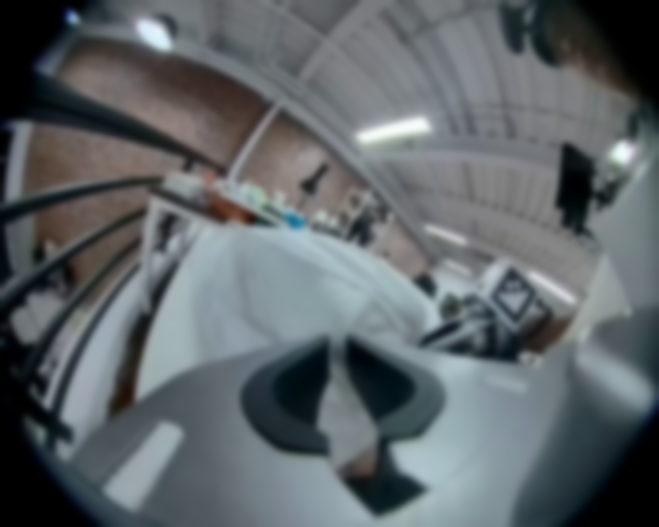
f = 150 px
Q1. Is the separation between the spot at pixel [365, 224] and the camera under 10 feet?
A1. Yep.

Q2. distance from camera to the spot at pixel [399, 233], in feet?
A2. 15.5 feet.

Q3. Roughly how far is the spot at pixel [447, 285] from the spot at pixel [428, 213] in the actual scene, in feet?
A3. 9.7 feet.

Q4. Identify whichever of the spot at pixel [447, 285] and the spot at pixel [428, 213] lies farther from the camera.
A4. The spot at pixel [447, 285].

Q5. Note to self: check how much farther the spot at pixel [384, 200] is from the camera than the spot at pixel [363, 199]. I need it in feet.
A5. 2.6 feet.

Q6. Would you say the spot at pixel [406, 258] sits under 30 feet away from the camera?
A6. Yep.

